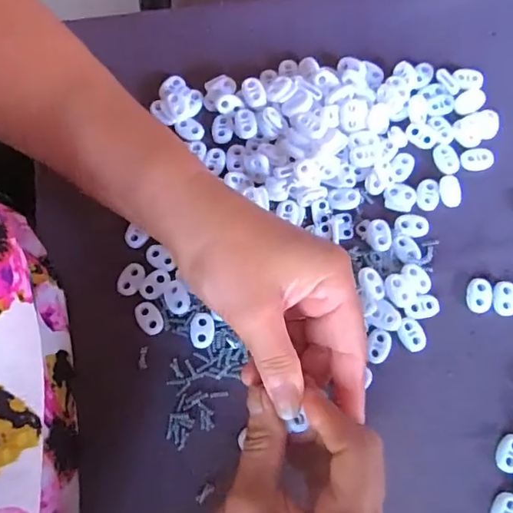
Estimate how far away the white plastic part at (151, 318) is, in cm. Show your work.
Edge pixels: (149, 301), (149, 335)
Real span: about 2.2 cm
Span in pixels = 335 - 301 = 34 px
Focal length: about 490 px
Depth = focal length * real span / span in pixels = 490 * 2.2 / 34 = 31.7 cm
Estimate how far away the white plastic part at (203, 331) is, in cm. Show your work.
Edge pixels: (202, 312), (202, 349)
Real span: about 2.4 cm
Span in pixels = 349 - 312 = 37 px
Depth = focal length * real span / span in pixels = 490 * 2.4 / 37 = 31.8 cm
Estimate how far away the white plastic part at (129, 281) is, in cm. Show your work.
Edge pixels: (139, 263), (122, 295)
Real span: about 2.4 cm
Span in pixels = sqrt((139 - 122)^2 + (295 - 263)^2) = 36 px
Depth = focal length * real span / span in pixels = 490 * 2.4 / 36 = 32.7 cm
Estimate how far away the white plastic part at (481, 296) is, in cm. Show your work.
Edge pixels: (479, 278), (479, 314)
Real span: about 2.4 cm
Span in pixels = 314 - 278 = 36 px
Depth = focal length * real span / span in pixels = 490 * 2.4 / 36 = 32.7 cm
